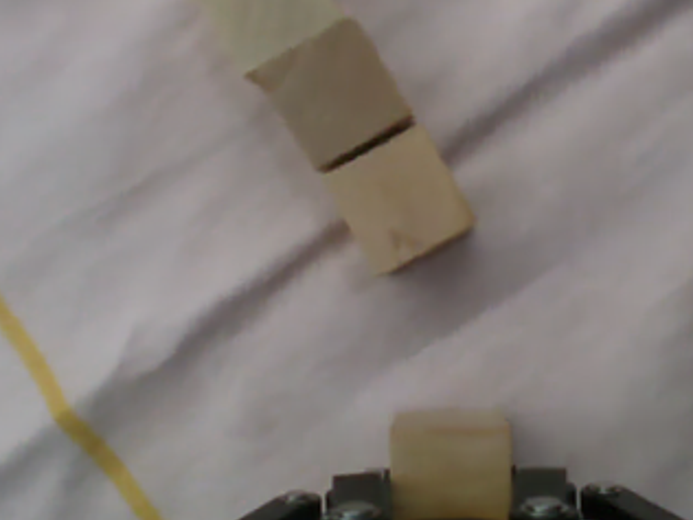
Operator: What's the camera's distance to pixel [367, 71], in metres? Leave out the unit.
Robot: 0.255
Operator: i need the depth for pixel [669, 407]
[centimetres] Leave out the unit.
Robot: 27.7
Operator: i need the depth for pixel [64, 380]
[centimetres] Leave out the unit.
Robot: 29.1
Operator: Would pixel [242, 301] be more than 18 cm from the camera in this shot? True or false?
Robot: true
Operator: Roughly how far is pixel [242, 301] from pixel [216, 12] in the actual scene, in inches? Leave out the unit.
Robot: 3.2
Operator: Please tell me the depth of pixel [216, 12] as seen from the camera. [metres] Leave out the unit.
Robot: 0.257
